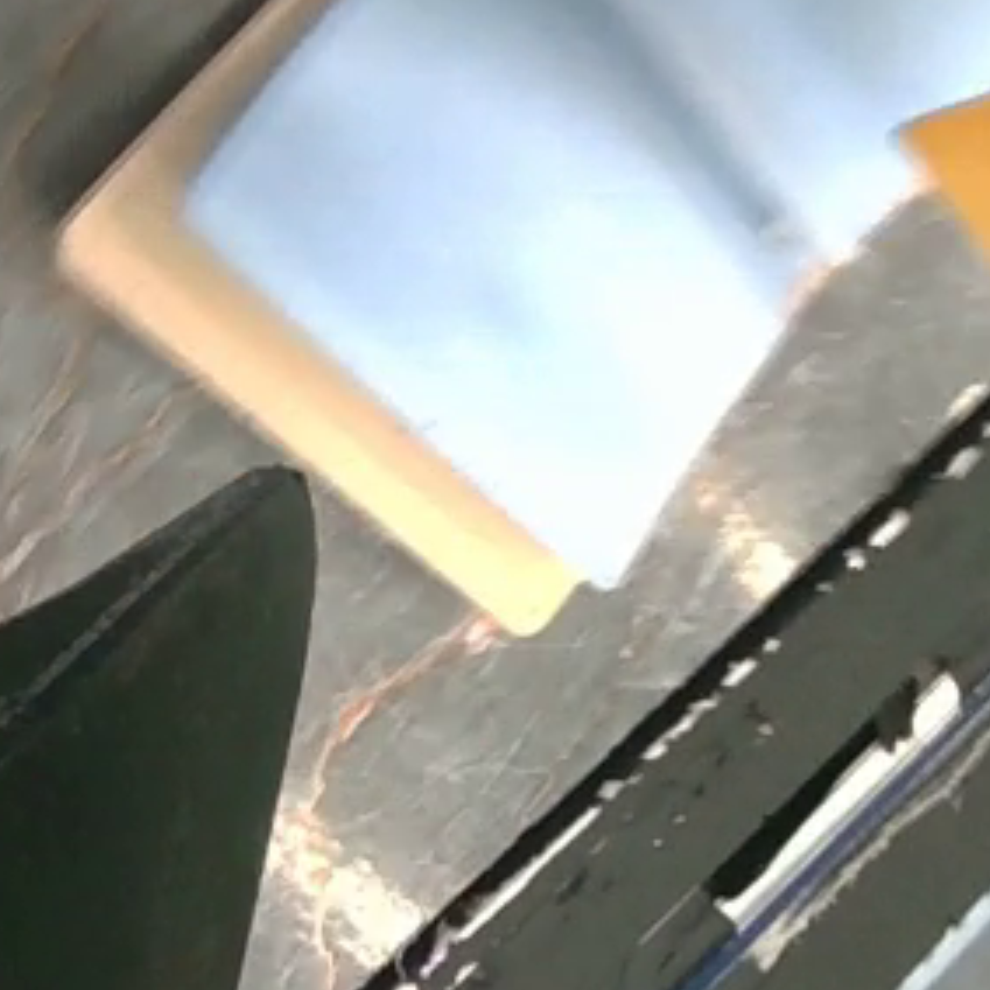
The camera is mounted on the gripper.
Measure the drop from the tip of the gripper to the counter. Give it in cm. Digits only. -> 8.7
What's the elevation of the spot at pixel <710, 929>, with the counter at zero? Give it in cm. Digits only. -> 0.0
